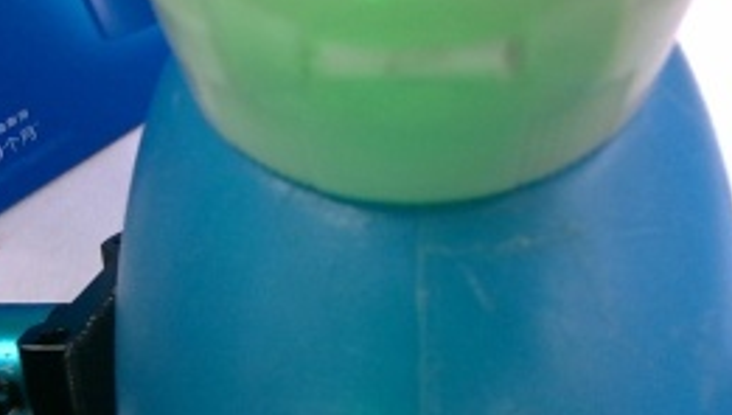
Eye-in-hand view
The range from the camera to point <640, 194> is 6.3 cm.
The distance from the camera to point <65, 29> is 22.5 cm.
Along the camera's viewing axis, point <26, 133> is 23.7 cm out.
Looking through the camera, point <657, 217> is about 6.3 cm away.
The range from the camera to point <74, 169> is 26.4 cm.
Looking through the camera, point <419, 203> is about 6.0 cm away.
